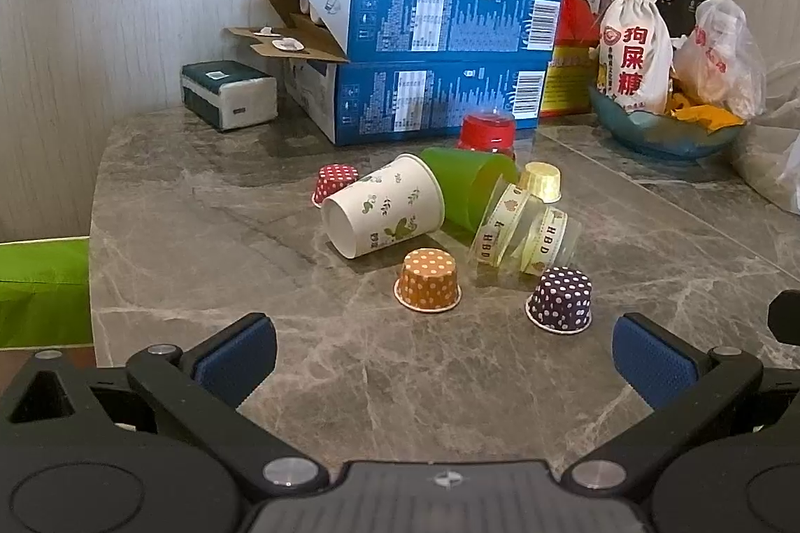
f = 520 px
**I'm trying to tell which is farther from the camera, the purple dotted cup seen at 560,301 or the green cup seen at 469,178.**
the green cup

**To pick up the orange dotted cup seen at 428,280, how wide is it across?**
4.5 centimetres

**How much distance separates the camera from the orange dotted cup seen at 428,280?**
36.5 centimetres

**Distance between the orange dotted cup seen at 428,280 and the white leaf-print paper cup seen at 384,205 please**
7.5 centimetres

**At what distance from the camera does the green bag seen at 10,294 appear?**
33.1 centimetres

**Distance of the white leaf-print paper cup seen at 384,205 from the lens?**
40.6 centimetres

